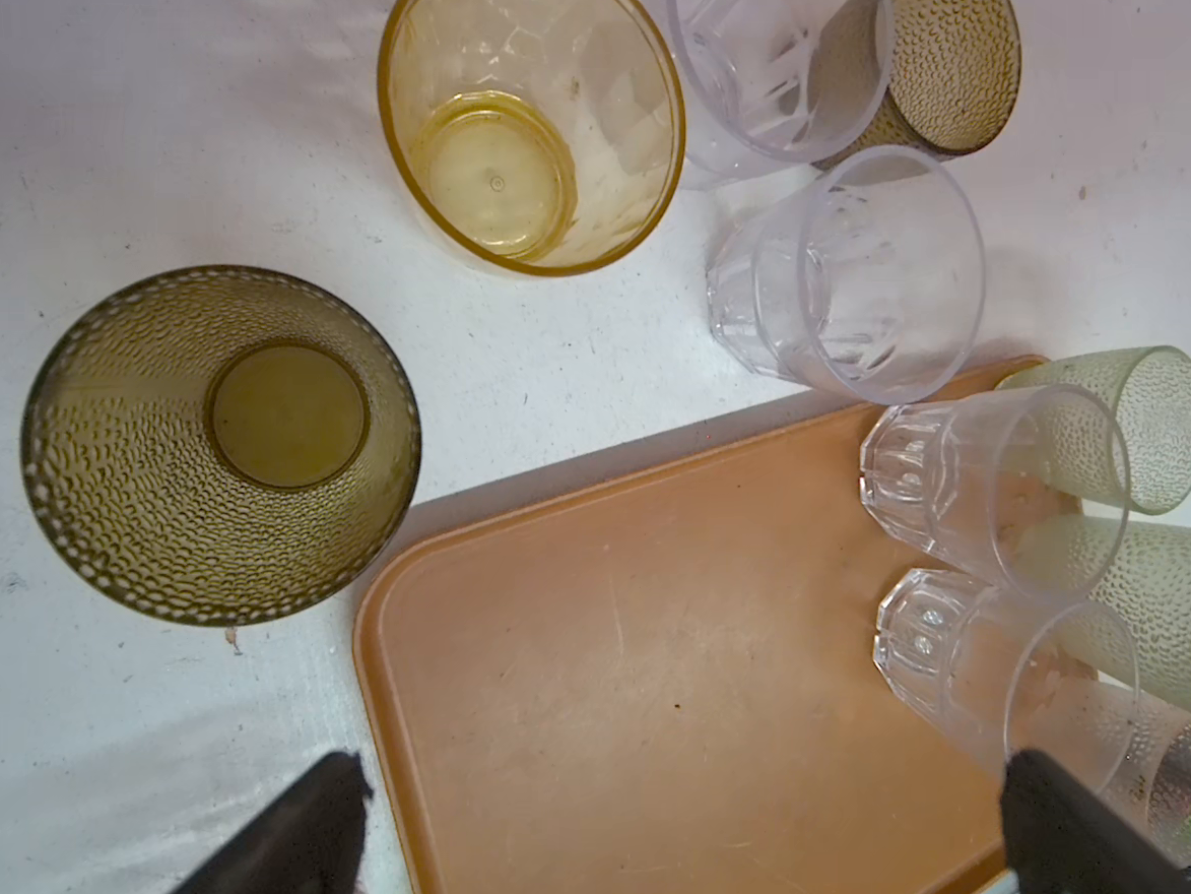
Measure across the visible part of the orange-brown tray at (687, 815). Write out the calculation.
Actual span: about 23.6 cm
Edges: (404, 843), (890, 692)
Apparent span = sqrt((890 - 404)^2 + (843 - 692)^2) = 509 px
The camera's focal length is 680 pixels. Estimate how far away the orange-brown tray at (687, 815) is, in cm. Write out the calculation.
Distance = focal length * actual span / apparent span = 680 * 23.6 / 509 = 31.5 cm
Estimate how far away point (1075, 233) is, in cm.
40.2
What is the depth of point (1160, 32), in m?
0.423
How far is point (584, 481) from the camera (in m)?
0.288
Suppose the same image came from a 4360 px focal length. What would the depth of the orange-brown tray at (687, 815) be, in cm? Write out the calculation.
Distance = focal length * actual span / apparent span = 4360 * 23.6 / 509 = 202.2 cm
